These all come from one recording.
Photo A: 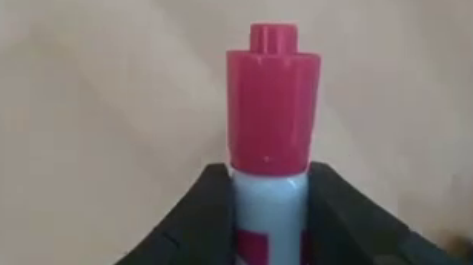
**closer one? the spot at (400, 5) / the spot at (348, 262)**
The spot at (348, 262)

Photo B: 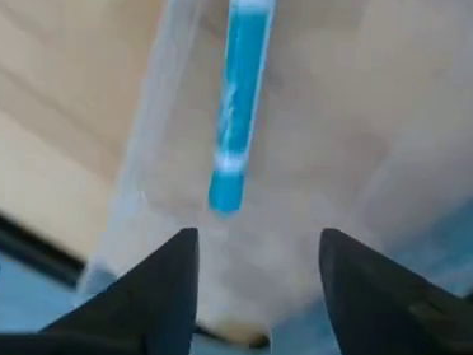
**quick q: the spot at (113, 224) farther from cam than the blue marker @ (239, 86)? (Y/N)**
Y

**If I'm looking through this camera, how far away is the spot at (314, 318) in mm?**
291 millimeters

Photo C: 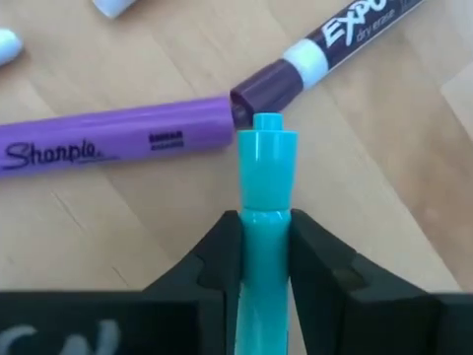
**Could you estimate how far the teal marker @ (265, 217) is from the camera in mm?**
95 millimeters

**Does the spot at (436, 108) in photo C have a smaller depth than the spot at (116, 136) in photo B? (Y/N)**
Y

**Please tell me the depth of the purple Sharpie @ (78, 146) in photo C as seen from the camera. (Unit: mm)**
103 millimeters

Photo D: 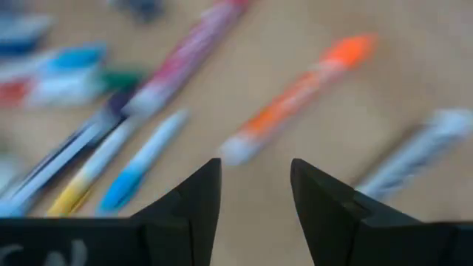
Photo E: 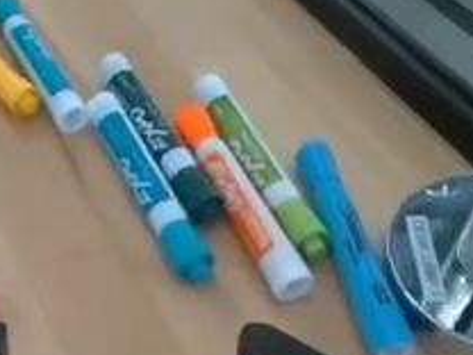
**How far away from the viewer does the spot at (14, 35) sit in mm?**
426 millimeters

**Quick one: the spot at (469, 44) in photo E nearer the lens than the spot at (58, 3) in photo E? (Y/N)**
N

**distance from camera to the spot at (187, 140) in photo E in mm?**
396 millimeters

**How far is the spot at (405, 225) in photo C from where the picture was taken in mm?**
142 millimeters

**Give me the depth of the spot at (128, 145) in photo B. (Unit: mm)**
219 millimeters

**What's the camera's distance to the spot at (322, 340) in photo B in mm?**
291 millimeters

